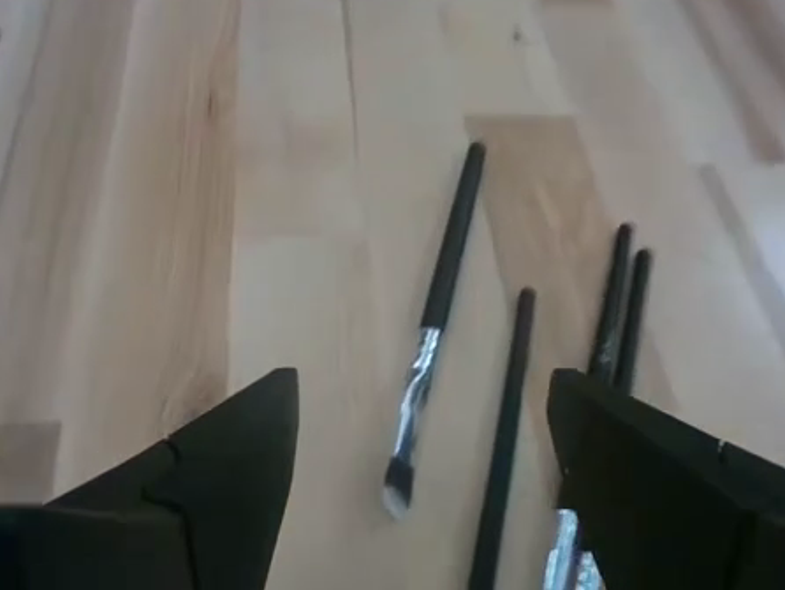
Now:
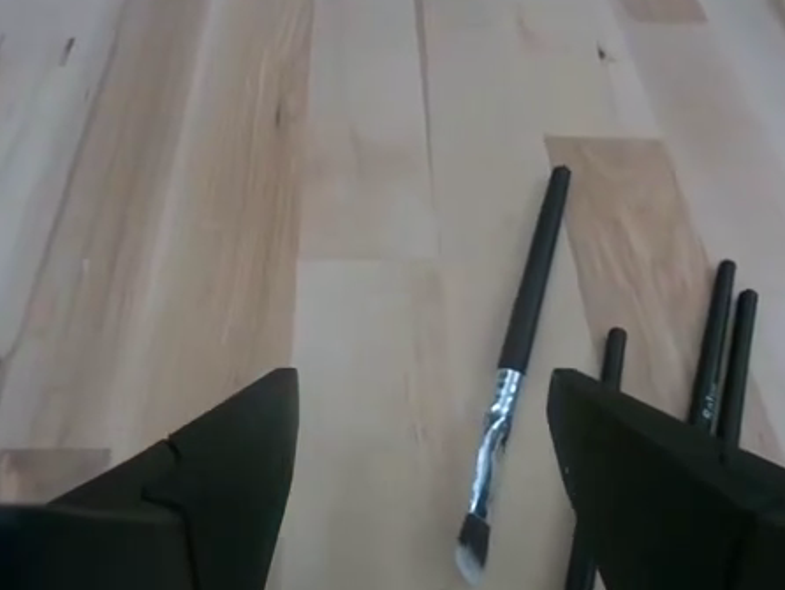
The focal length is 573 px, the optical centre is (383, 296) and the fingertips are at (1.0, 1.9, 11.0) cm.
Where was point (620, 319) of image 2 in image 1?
[530, 280]
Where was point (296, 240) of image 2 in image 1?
[230, 221]
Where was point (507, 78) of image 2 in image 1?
[429, 62]
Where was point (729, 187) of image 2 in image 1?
[631, 157]
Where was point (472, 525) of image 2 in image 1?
[396, 468]
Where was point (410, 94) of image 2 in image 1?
[337, 80]
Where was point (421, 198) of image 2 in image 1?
[348, 176]
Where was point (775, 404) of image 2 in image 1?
[668, 350]
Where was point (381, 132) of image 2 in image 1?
[309, 118]
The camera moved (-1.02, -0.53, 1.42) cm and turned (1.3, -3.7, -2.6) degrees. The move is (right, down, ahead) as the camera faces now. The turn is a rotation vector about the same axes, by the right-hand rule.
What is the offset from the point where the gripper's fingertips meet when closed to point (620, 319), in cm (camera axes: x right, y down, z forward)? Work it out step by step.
Same point in image 1: (530, 280)
Lens distortion: small
With the camera's turn undone = (530, 280) rotated by (-1.3, 3.7, 2.6) degrees = (570, 300)
Parallax in x = 570 − 620 = -50 px
Pixels from centre = 570 − 383 = 187 px
Depth = (focal length × move right − pixels from centre × move ahead) / parallax = (573 × (-1.02) − 187 × 1.42) / (-50) = (-584.46 − 265.54) / (-50) = -850 / (-50) = 17.0 cm
Right of the camera = (x − centre x) × depth / focal length = (620 − 383) × 17.0 / 573 = 7.0 cm
Down from the camera = (y − centre y) × depth / focal length = (319 − 296) × 17.0 / 573 = 0.7 cm
From the fingertips = (right, down, depth) − fingertips = (7.0, 0.7, 17.0) − (1.0, 1.9, 11.0) = (6.0, -1.2, 6.0) cm
Would closing now pinch that exact spot? no
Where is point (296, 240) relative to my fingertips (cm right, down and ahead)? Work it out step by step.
Same point in image 1: (230, 221)
Lens distortion: small
With the camera's turn undone = (230, 221) rotated by (-1.3, 3.7, 2.6) degrees = (273, 229)
Parallax in x = 273 − 296 = -23 px
Pixels from centre = 273 − 383 = -110 px
Depth = (focal length × move right − pixels from centre × move ahead) / parallax = (573 × (-1.02) − (-110) × 1.42) / (-23) = (-584.46 − (-156.2)) / (-23) = -428.26 / (-23) = 18.6 cm
Right of the camera = (x − centre x) × depth / focal length = (296 − 383) × 18.6 / 573 = -2.8 cm
Down from the camera = (y − centre y) × depth / focal length = (240 − 296) × 18.6 / 573 = -1.8 cm
From the fingertips = (right, down, depth) − fingertips = (-2.8, -1.8, 18.6) − (1.0, 1.9, 11.0) = (-3.8, -3.7, 7.6) cm
Would closing now pinch that exact spot? no
